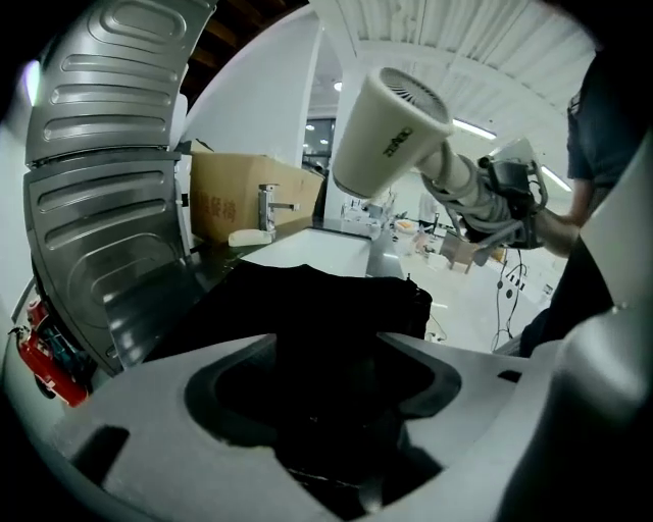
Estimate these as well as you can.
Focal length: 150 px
**Question:** Identify the one closer to the camera: the surface at (270, 196) or the dryer at (394, 133).
**Answer:** The nearer one is the dryer at (394, 133).

**Question:** Identify the one closer to the camera: the surface at (221, 178) or the surface at (459, 274).
**Answer:** The nearer one is the surface at (221, 178).

**Question:** Identify the one closer to the camera: the surface at (330, 266) or the surface at (439, 188).
**Answer:** The nearer one is the surface at (439, 188).

**Question:** Identify the one closer to the camera: the surface at (291, 220) or the surface at (262, 165).
**Answer:** The nearer one is the surface at (262, 165).

